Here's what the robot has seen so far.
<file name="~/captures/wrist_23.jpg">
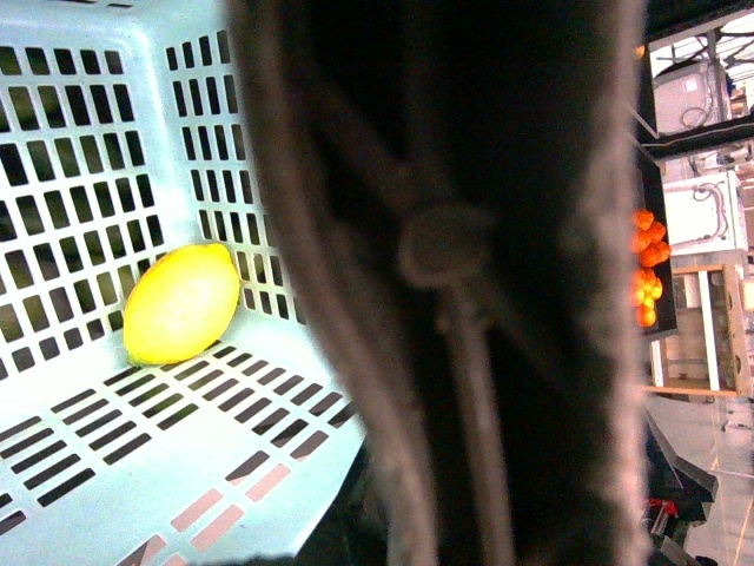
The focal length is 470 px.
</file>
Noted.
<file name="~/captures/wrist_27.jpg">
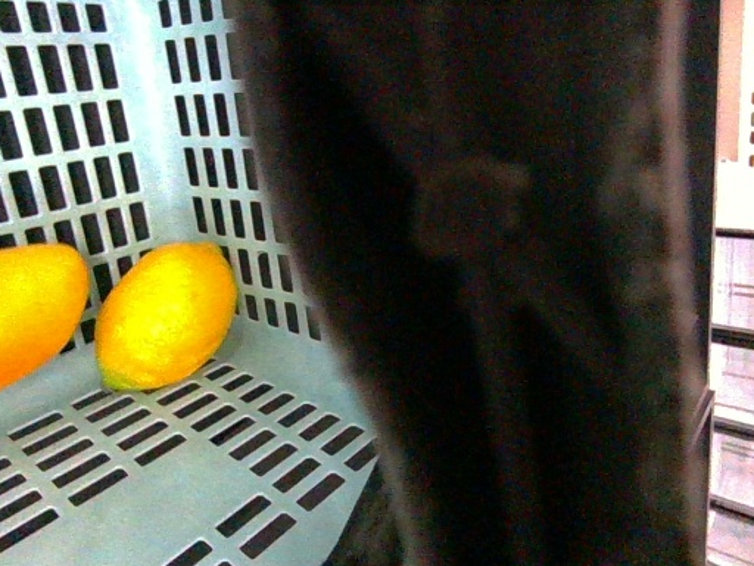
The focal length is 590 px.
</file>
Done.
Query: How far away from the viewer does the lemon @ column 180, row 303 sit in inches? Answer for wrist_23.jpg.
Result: ~11.9 inches
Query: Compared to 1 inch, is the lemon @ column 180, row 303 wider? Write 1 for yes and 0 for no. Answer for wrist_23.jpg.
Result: 1
